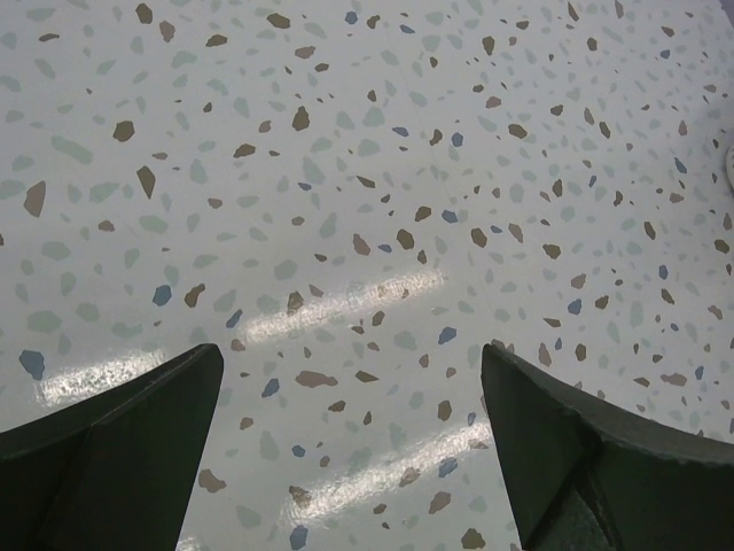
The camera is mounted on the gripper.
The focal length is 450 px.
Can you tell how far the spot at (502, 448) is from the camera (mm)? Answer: Approx. 126 millimetres.
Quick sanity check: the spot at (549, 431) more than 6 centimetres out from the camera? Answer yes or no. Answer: Yes.
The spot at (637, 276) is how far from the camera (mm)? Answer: Approx. 445 millimetres.
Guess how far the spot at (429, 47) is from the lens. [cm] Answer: Approx. 44.7 centimetres.
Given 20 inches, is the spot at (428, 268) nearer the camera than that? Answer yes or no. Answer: Yes.
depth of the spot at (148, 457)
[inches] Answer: Approx. 3.9 inches.
